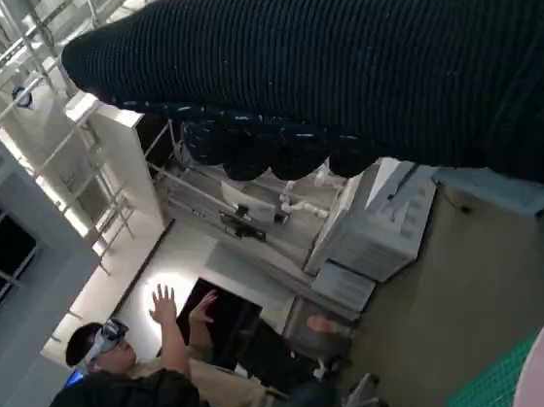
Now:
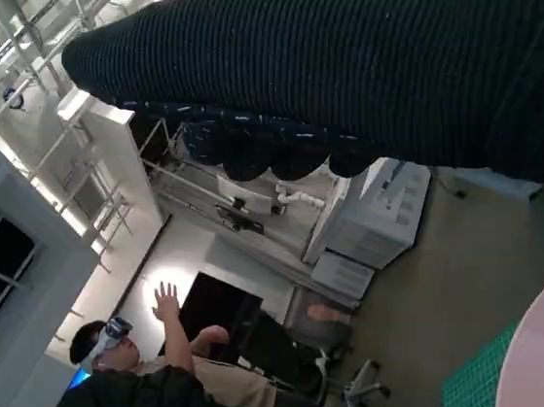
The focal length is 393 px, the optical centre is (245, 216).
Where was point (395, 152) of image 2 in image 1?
on the gripper
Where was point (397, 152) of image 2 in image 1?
on the gripper
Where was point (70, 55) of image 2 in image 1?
on the gripper
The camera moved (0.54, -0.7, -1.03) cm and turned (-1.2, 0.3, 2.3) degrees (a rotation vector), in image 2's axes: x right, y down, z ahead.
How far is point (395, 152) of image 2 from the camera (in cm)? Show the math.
Same point in image 1: it moves with the camera, so can't triangulate
Depth by eye: about 8.2 cm
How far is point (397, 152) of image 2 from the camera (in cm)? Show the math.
Same point in image 1: it moves with the camera, so can't triangulate
Depth by eye: about 8.2 cm
